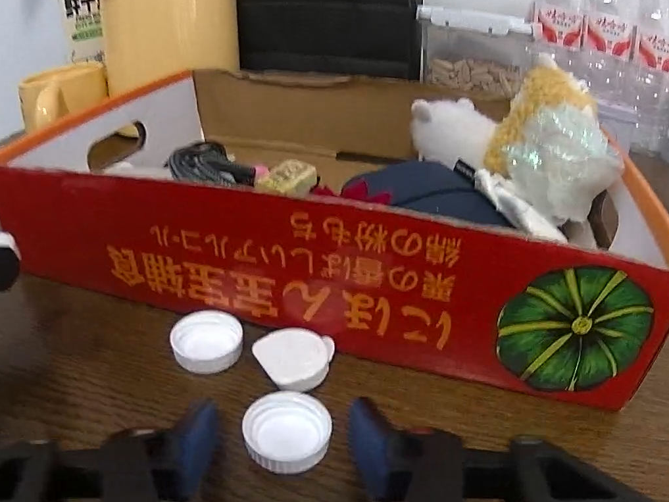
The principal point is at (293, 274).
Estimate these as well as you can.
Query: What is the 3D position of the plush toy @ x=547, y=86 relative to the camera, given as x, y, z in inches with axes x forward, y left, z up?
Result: 9.7, -6.2, 4.9
